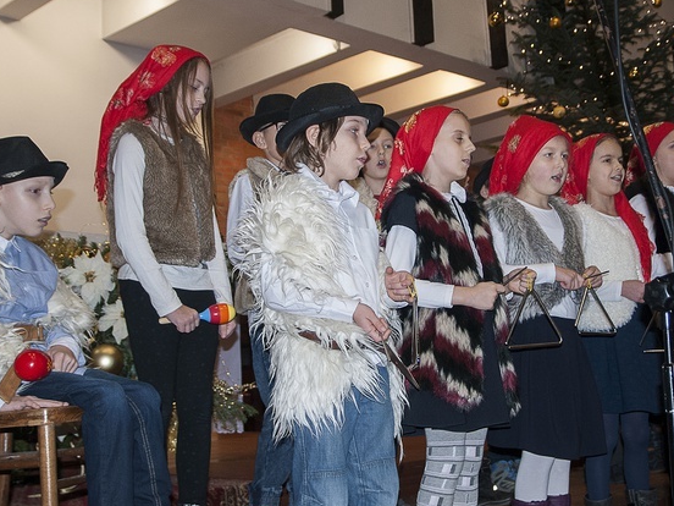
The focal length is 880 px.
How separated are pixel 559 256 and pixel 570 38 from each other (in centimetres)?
405

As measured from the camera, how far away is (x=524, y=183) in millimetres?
3300

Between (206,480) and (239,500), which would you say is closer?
(206,480)

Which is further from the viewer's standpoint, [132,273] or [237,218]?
[237,218]

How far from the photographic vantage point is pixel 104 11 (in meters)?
8.09

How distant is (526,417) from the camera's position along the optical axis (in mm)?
2929

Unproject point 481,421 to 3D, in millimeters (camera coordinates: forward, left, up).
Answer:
(2620, -434, -504)

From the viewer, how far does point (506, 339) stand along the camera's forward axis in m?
2.81

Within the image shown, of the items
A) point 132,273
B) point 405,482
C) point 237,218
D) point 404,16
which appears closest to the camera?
point 132,273

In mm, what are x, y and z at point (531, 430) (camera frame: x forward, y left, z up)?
(2906, -649, -592)

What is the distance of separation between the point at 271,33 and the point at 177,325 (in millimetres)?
5553

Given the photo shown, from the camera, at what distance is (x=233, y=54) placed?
8592 millimetres

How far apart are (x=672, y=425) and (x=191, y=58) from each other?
1.91m

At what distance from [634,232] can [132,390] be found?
2.14 meters

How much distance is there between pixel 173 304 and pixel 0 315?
1.69ft

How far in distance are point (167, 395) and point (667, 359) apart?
4.92 ft

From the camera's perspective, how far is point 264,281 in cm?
233

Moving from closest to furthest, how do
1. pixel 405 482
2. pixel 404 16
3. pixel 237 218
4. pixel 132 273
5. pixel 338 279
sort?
pixel 338 279 < pixel 132 273 < pixel 237 218 < pixel 405 482 < pixel 404 16

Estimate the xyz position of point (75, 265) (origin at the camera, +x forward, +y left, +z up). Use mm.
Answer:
(3996, 1183, -58)

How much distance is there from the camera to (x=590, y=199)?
3.61 m

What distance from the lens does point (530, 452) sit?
294 cm

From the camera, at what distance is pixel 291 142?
8.47 ft

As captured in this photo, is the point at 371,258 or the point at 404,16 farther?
the point at 404,16
